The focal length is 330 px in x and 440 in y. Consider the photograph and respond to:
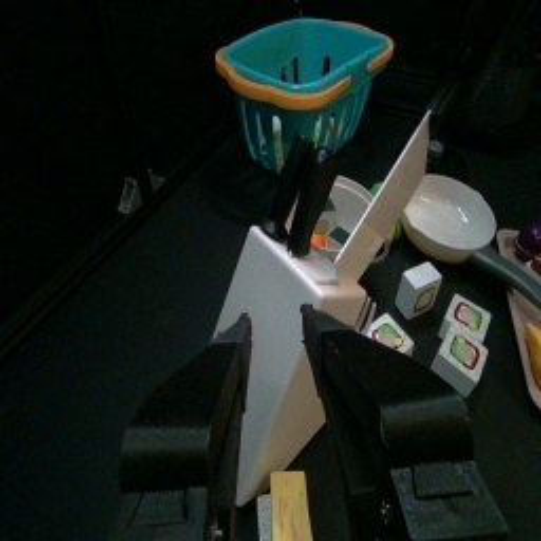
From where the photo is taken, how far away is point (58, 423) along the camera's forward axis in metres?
0.298

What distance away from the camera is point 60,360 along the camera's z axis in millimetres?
336

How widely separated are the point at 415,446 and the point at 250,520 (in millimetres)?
215

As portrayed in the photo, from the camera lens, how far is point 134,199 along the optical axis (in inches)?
17.67

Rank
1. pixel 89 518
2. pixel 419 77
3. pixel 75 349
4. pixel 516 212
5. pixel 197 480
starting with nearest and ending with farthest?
pixel 197 480 → pixel 89 518 → pixel 75 349 → pixel 516 212 → pixel 419 77

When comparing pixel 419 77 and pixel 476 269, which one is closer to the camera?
pixel 476 269

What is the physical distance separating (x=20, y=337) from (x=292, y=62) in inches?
21.32

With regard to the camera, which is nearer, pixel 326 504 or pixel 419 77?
pixel 326 504

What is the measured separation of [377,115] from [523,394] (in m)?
0.459

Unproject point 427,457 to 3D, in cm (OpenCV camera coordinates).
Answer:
(3.4, 3.0, 7.1)

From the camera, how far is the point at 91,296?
1.254 ft

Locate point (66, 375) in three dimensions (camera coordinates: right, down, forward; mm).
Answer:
(-203, 76, 326)

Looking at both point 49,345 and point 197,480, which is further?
point 49,345

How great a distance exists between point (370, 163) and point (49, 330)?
1.579 feet

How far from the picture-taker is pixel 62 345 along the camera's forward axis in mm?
345

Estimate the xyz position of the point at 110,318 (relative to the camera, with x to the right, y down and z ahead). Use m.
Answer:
(-0.178, 0.037, 0.365)

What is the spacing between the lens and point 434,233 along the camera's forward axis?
43.0 cm

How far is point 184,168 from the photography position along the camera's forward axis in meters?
0.517

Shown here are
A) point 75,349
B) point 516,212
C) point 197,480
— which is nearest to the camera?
point 197,480

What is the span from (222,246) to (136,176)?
14.4 centimetres

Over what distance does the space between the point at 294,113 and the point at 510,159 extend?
1.237 ft

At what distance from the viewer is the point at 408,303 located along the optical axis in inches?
13.72

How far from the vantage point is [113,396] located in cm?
31.3
